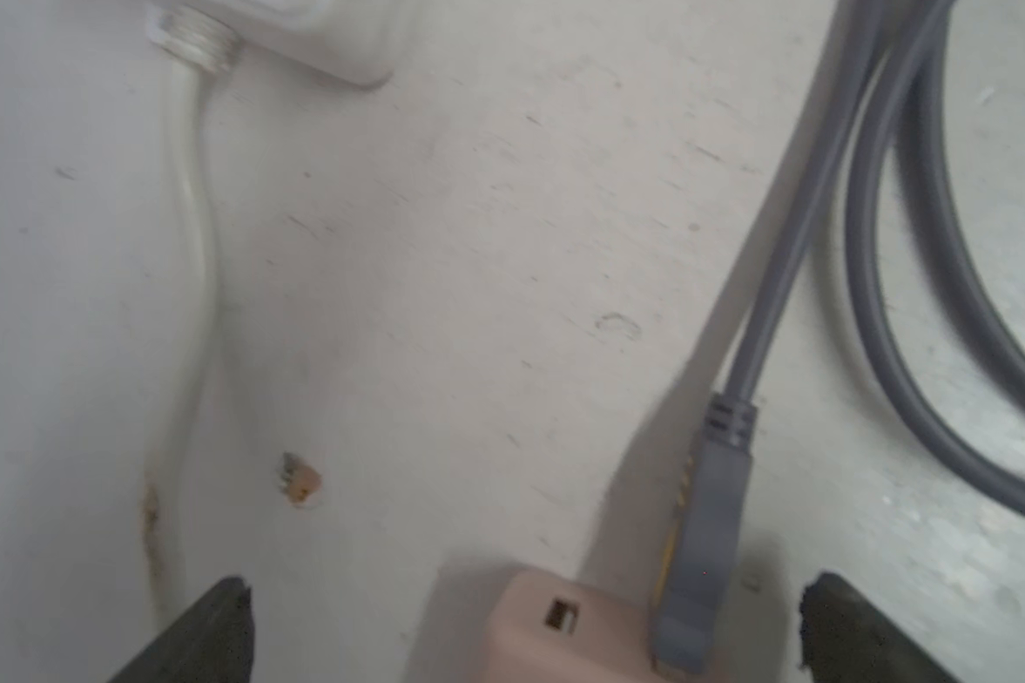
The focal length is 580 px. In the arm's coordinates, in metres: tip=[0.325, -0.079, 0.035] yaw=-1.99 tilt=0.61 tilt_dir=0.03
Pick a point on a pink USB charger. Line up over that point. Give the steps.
Pink USB charger: at (575, 676)
Going straight down, the gripper lands at: (536, 540)
Gap right in the image ≈ 0.012 m
Gap up in the image ≈ -0.011 m
Image right, in the arm's axes = (cos(yaw), sin(yaw)) = (cos(-1.99), sin(-1.99)) = (-0.407, -0.913)
Image up, in the arm's axes = (-sin(yaw), cos(yaw)) = (0.913, -0.407)
Move = gap right × image right + gap up × image up = 0.012 × (-0.407, -0.913) + (-0.011) × (0.913, -0.407) = (-0.015, -0.006) m
Target = tip + move = (0.325, -0.079) + (-0.015, -0.006) = (0.310, -0.085) m
Length of the move = √((-0.015)² + (-0.006)²) = 0.016 m
Lined up before moving (within 0.02 m)? 0.016 < 0.02, so yes
